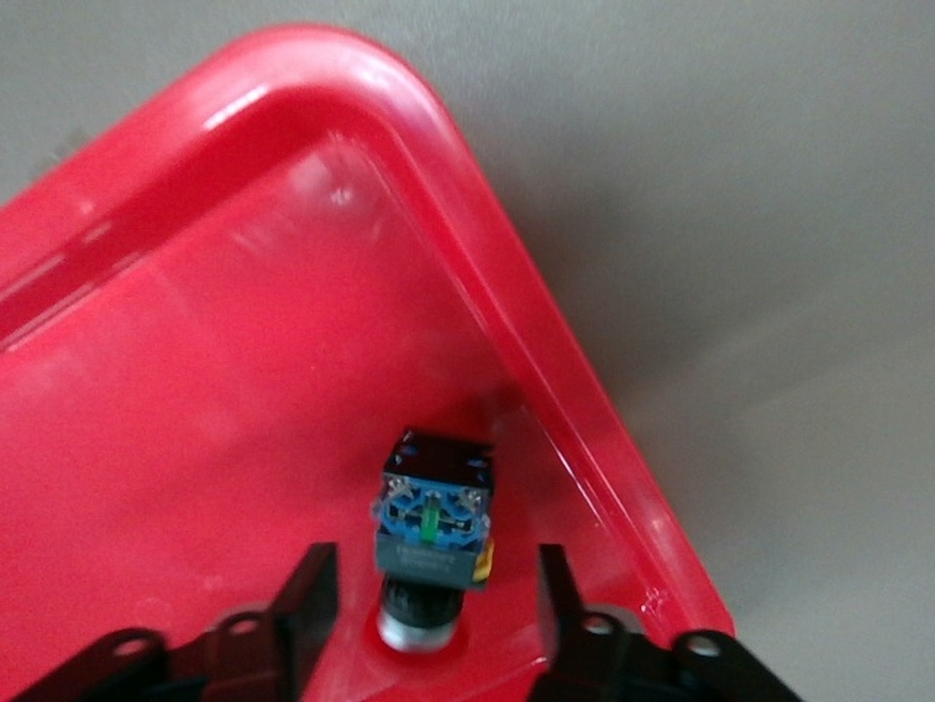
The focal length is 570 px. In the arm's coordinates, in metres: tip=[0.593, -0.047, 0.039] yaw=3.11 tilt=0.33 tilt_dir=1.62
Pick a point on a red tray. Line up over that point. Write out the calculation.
Red tray: pixel (278, 274)
Where the gripper would land: (437, 528)
Error right in the picture ≈ -0.049 m
Error up in the picture ≈ 0.075 m
Picture right, in the arm's axes = (cos(yaw), sin(yaw)) = (cos(3.11), sin(3.11)) = (-1.000, 0.032)
Picture up, in the arm's axes = (-sin(yaw), cos(yaw)) = (-0.032, -1.000)
Move = error right × picture right + error up × picture up = -0.049 × (-1.000, 0.032) + 0.075 × (-0.032, -1.000) = (0.047, -0.077) m
Target = tip + move = (0.593, -0.047) + (0.047, -0.077) = (0.640, -0.124) m
Distance to move = √(0.047² + (-0.077)²) = 0.090 m
Lined up before moving (within 0.02 m)? 0.090 ≥ 0.02, so no
